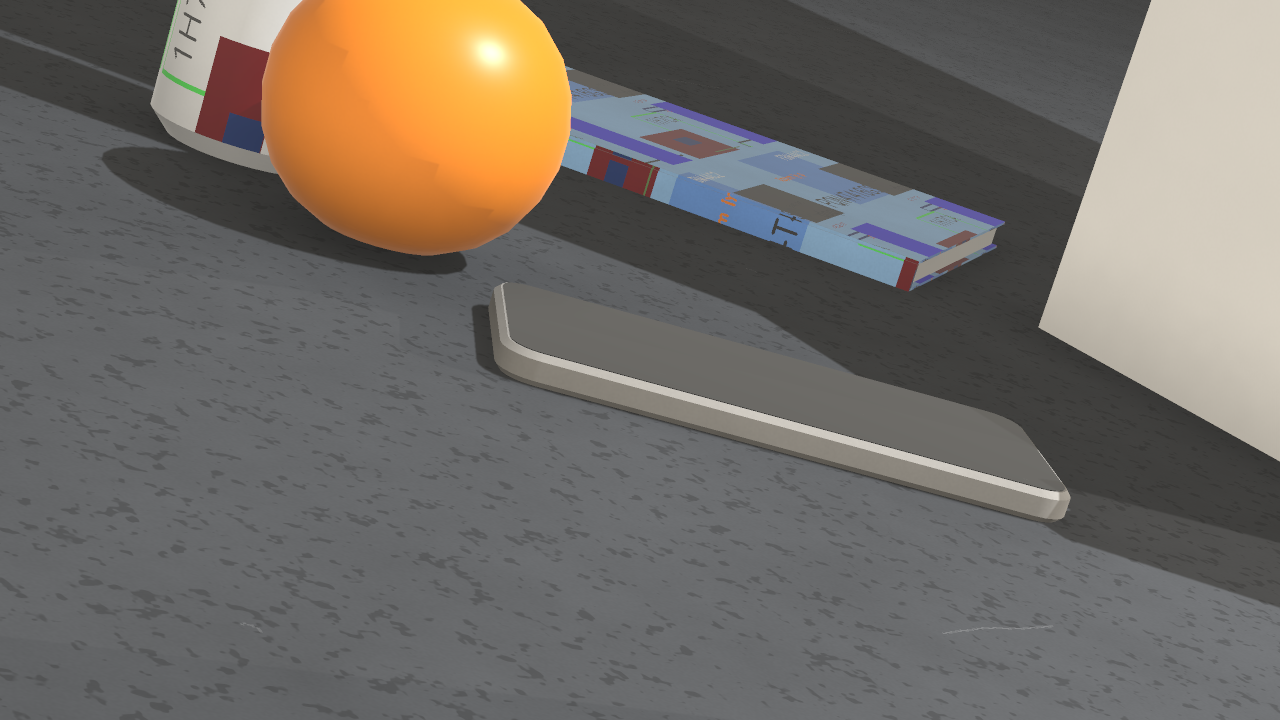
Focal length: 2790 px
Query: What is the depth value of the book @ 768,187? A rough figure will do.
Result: 968 mm.
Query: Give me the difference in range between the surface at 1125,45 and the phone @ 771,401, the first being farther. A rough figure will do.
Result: 1514 mm.
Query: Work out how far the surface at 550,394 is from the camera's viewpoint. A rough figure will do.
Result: 657 mm.
